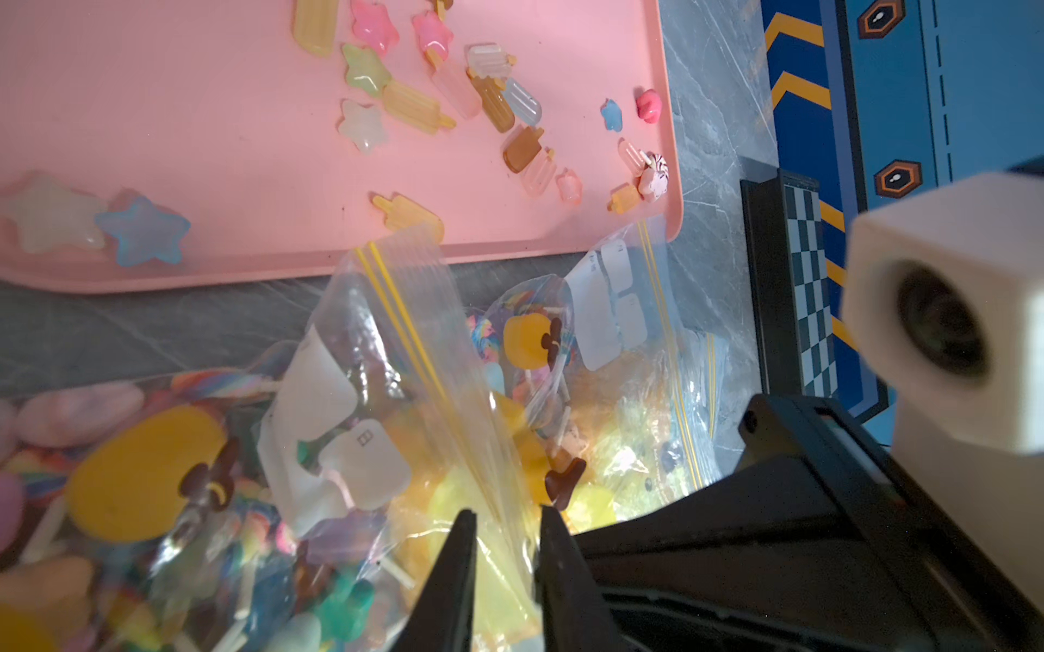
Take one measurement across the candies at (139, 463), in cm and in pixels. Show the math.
Actual size ≈ 2.2 cm
Opposite edges: (115, 436), (180, 510)
Size in the image = √((180 - 115)² + (510 - 436)²) = 98 px
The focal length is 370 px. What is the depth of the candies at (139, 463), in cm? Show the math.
Depth = focal length · actual size / size in the image = 370 · 2.2 / 98 = 8.3 cm
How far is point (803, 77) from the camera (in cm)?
53.9
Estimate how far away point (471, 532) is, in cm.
8.4
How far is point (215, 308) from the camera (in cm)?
13.1
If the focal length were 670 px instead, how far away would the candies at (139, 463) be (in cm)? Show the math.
Depth = focal length · actual size / size in the image = 670 · 2.2 / 98 = 15.0 cm
